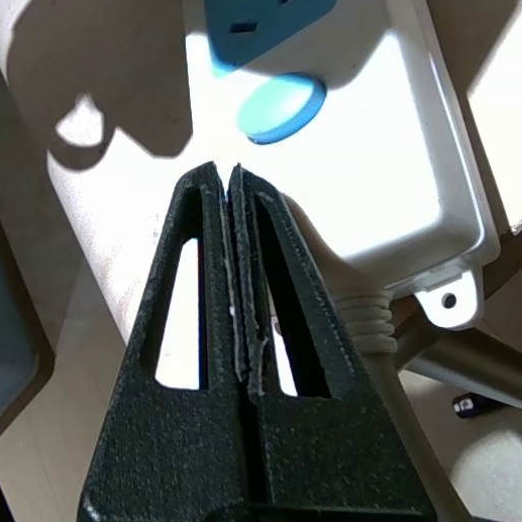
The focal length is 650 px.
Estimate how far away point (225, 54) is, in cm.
15.3
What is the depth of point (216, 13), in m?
0.159
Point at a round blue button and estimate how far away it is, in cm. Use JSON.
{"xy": [283, 108], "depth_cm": 13.3}
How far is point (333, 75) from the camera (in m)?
0.131
